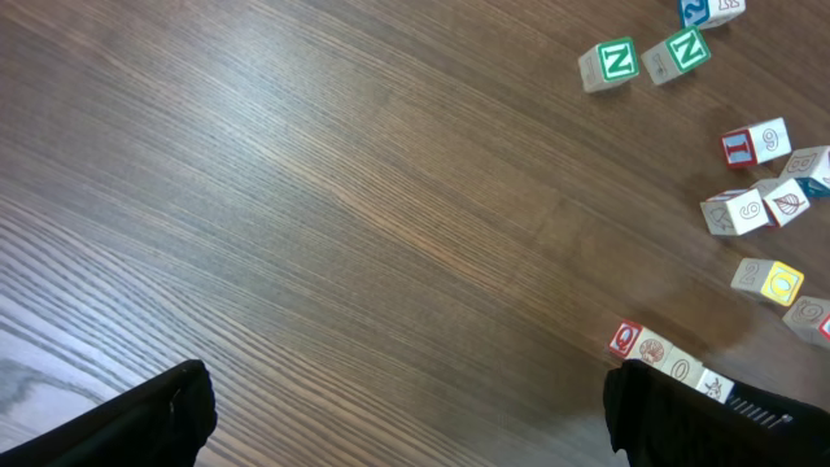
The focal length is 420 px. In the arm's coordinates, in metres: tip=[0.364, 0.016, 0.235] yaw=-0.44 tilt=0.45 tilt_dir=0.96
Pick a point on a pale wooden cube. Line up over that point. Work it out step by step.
Pale wooden cube: at (768, 279)
Where the gripper would land: (388, 271)
Gap right in the picture ≈ 0.306 m
Gap up in the picture ≈ -0.003 m
Picture right, in the arm's axes = (cos(yaw), sin(yaw)) = (cos(-0.44), sin(-0.44)) = (0.905, -0.426)
Picture up, in the arm's axes = (-sin(yaw), cos(yaw)) = (0.426, 0.905)
Move = gap right × picture right + gap up × picture up = 0.306 × (0.905, -0.426) + (-0.003) × (0.426, 0.905) = (0.276, -0.133) m
Goal = tip + move = (0.364, 0.016) + (0.276, -0.133) = (0.640, -0.117) m
Distance to move = √(0.276² + (-0.133)²) = 0.306 m
Lined up before moving (within 0.02 m)? 0.306 ≥ 0.02, so no
